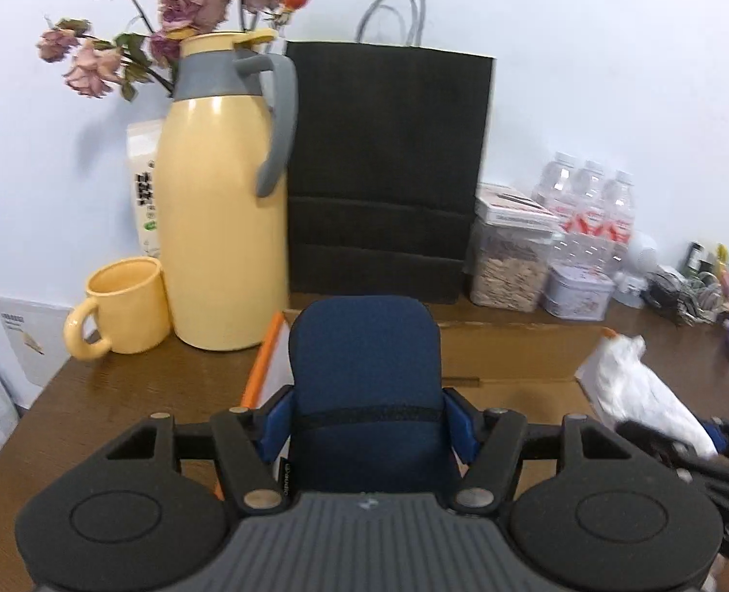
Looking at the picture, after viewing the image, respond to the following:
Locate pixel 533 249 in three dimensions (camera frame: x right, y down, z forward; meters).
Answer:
(0.221, -0.062, 0.437)

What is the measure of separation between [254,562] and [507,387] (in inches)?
13.23

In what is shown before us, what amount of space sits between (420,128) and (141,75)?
1.144 feet

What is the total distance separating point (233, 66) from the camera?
258 mm

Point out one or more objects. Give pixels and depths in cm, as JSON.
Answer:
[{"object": "open cardboard box", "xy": [508, 354], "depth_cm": 32.5}, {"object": "yellow thermos jug", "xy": [222, 223], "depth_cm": 30.1}, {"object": "black paper bag", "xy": [387, 175], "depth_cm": 41.9}, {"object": "dark blue soft case", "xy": [365, 369], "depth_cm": 13.7}, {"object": "yellow mug", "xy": [125, 308], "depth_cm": 31.2}]

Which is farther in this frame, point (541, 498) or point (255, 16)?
point (255, 16)

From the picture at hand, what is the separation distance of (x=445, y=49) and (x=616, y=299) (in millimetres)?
513

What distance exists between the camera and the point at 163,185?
0.933 ft

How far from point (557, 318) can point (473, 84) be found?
1.105 feet

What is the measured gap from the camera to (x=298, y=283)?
48.6 cm

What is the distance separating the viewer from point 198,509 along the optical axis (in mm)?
52

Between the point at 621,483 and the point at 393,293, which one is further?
the point at 393,293

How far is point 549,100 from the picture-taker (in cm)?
45.0

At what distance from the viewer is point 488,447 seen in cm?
7.9

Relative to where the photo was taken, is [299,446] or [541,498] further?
[299,446]

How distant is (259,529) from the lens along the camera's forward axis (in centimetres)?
4.9

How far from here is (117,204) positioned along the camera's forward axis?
54.4 cm

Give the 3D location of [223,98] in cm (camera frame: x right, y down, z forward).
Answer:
(-12.4, -17.3, 26.6)
